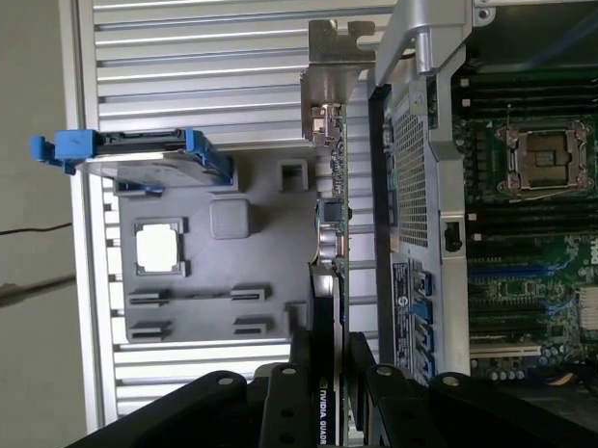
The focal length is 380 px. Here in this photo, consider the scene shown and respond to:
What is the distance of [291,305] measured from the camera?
1.342ft

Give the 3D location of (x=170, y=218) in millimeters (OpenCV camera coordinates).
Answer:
(-138, -6, 409)

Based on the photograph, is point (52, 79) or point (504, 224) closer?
point (504, 224)

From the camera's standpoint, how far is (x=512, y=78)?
390mm

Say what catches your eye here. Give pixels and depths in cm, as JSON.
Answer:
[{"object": "gpu", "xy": [330, 232], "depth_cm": 16.0}]

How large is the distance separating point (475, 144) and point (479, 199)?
0.06 m

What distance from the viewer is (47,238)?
1.28 metres

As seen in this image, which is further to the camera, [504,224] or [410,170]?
[504,224]

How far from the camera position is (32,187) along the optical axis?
1.30 meters

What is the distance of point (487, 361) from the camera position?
0.39 meters

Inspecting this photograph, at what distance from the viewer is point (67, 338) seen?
1.28 metres

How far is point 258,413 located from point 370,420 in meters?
0.03

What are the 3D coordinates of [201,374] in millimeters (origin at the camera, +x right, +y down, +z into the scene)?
(-110, 168, 424)

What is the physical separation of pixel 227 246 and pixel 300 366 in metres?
0.31

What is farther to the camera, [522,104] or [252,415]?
[522,104]

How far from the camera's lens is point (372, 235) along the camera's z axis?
1.371 ft

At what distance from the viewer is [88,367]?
427 mm

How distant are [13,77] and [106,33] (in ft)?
3.88
